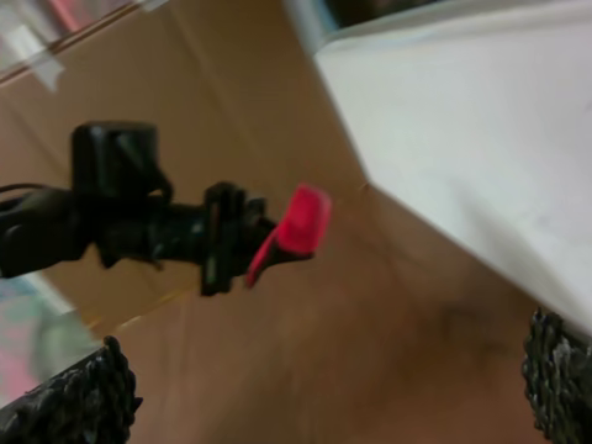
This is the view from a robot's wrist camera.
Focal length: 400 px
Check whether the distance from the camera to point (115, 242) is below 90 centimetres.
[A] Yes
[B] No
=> [A]
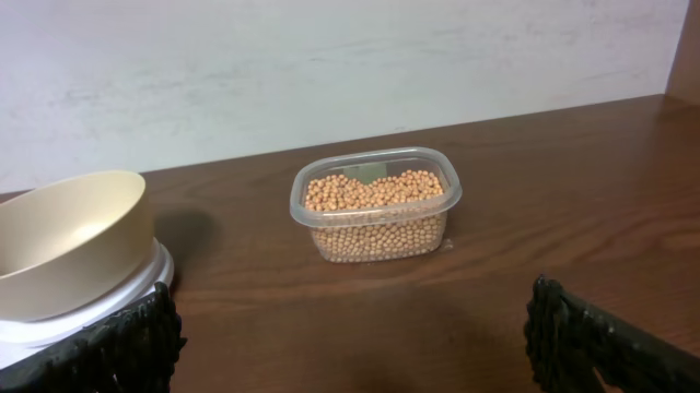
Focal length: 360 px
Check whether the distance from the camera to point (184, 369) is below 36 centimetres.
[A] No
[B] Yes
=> [B]
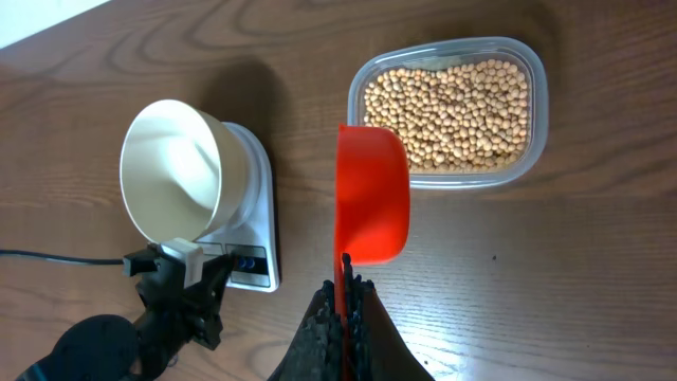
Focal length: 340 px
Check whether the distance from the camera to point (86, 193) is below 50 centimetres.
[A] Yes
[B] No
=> [B]
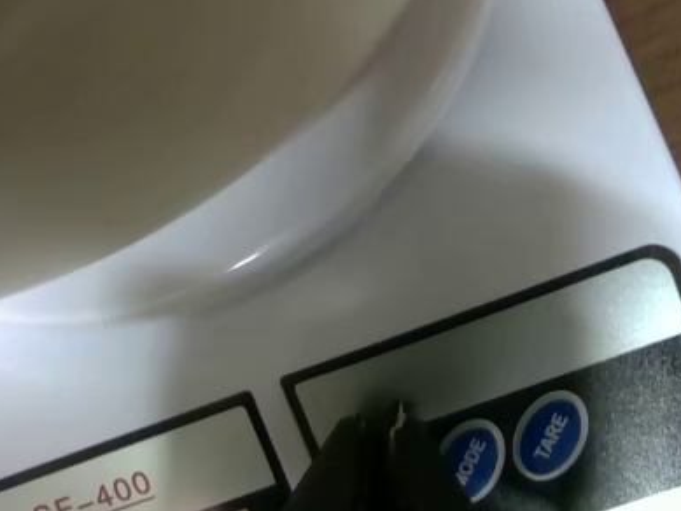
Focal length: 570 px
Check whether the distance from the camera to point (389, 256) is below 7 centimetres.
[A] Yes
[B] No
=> [B]
